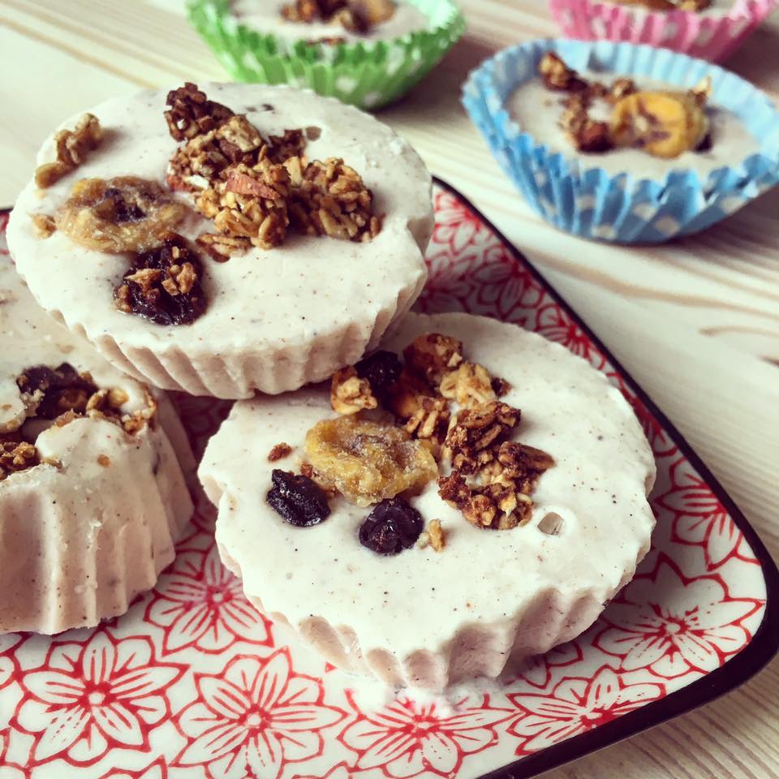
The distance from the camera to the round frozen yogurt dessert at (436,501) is 19.7 centimetres.
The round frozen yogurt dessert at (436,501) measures 6.6 centimetres across.
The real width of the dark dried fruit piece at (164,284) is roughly 1.4 centimetres.
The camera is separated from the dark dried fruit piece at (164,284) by 20.2 centimetres.
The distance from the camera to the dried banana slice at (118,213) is 21.3 centimetres.
